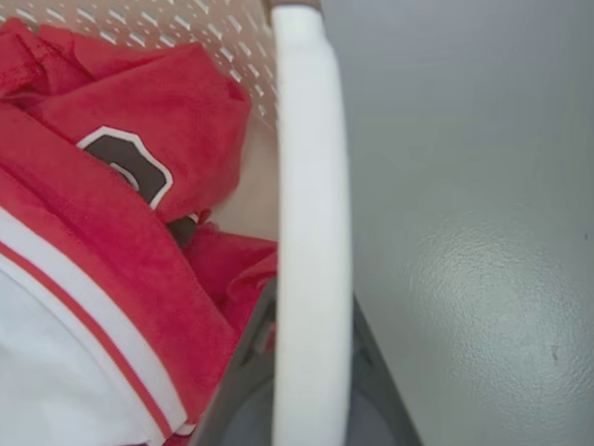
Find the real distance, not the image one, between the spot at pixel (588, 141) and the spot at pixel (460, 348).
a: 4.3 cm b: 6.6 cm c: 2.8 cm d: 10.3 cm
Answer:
d
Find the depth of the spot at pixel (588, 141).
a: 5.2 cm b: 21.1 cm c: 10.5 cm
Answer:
b
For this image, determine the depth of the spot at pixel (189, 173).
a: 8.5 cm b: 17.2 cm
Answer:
b
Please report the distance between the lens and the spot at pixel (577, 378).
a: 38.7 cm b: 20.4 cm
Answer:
b
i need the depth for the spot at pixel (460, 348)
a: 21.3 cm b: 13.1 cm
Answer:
a
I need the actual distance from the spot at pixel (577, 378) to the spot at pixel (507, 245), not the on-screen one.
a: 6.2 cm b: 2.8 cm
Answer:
a
